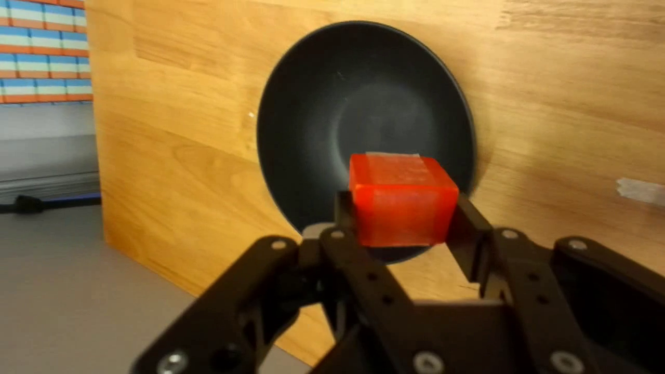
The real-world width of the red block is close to 42 mm.
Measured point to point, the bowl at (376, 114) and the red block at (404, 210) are 171 mm apart.
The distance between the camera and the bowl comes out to 309 mm.
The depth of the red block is 153 mm.
